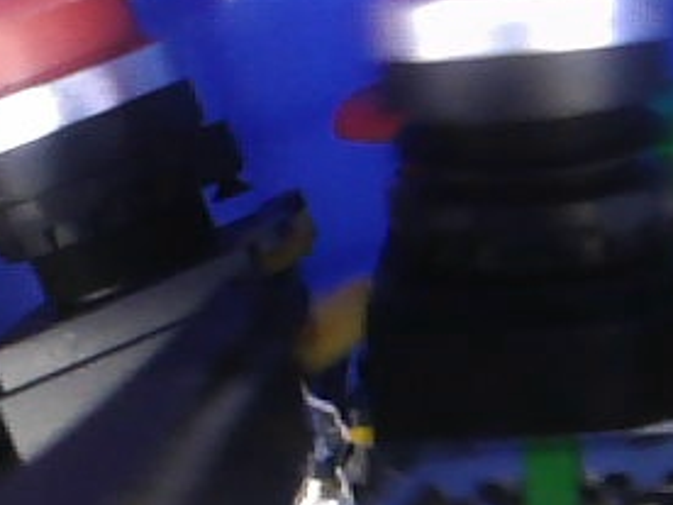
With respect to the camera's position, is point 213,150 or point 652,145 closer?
point 652,145

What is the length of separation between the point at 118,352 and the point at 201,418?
45 mm

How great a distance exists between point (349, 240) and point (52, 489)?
3.16 inches

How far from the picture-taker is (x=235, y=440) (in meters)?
0.104

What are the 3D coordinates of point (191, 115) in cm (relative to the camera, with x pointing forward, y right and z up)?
(14.5, -1.7, 1.6)

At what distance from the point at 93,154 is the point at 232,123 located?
2.8 centimetres

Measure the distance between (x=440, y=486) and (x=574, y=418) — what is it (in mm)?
15

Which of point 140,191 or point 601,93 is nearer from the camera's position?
point 601,93

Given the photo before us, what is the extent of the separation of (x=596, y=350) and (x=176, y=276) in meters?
0.053

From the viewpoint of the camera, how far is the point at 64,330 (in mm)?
143

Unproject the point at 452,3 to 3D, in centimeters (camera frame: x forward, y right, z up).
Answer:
(10.5, 1.0, 2.2)

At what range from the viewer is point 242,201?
0.546 feet

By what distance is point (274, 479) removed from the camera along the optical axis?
0.378 feet

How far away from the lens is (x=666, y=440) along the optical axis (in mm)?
113

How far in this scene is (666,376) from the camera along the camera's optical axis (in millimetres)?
111

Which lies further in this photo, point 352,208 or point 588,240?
point 352,208

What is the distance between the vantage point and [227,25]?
16.1 centimetres

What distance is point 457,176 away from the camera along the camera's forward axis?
113 millimetres

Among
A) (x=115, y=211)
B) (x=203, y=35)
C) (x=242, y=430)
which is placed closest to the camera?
(x=242, y=430)

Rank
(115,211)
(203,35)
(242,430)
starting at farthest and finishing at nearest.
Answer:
(203,35), (115,211), (242,430)

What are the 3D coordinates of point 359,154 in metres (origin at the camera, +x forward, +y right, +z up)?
(0.163, 0.003, 0.013)

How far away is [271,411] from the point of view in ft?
0.370
